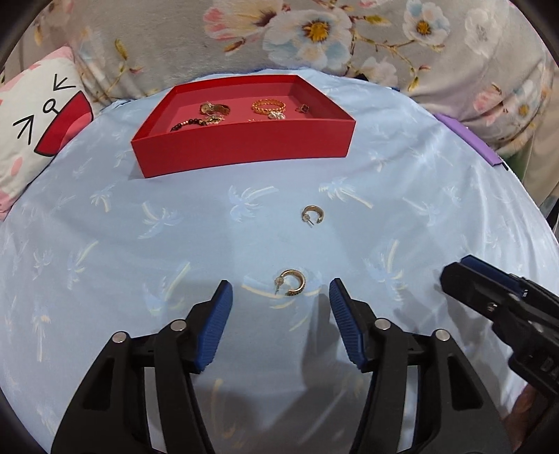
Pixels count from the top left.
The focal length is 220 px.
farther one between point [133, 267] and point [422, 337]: Point [133, 267].
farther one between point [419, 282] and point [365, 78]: Point [365, 78].
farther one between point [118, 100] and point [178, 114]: Point [118, 100].
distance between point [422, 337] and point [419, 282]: 87 mm.
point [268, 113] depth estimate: 306 mm.
